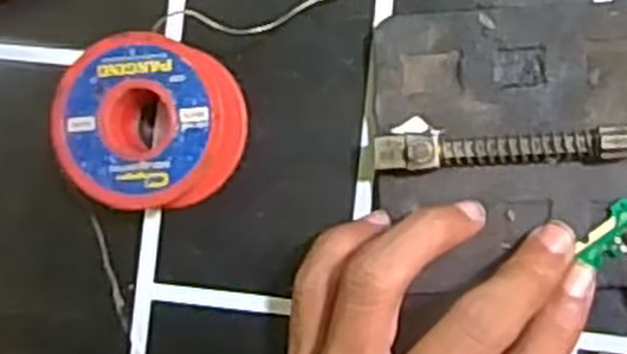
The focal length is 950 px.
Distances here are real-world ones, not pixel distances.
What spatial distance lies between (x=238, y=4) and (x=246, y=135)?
0.145ft

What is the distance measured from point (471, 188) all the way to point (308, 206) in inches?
2.16

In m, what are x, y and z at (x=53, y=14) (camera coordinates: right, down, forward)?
(-0.089, -0.056, 0.338)

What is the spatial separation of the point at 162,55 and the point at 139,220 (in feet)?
0.197

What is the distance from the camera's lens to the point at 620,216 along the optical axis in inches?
11.22

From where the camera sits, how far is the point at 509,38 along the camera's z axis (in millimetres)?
294

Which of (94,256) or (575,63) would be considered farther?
(94,256)

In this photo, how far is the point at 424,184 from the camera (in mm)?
300

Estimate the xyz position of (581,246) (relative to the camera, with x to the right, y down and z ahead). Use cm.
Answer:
(8.3, 2.2, 28.7)

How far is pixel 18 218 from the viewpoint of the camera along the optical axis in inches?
13.29

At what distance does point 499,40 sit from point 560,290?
3.15 inches

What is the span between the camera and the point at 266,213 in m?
0.318

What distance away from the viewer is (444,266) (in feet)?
0.962

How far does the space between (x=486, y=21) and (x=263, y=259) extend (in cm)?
10.6

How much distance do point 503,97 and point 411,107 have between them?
0.030 meters

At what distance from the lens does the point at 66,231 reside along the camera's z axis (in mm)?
331

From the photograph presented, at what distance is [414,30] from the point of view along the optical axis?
0.987ft

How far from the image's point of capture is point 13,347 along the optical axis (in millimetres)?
335

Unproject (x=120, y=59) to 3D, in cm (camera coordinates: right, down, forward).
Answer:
(-5.9, -3.6, 30.2)
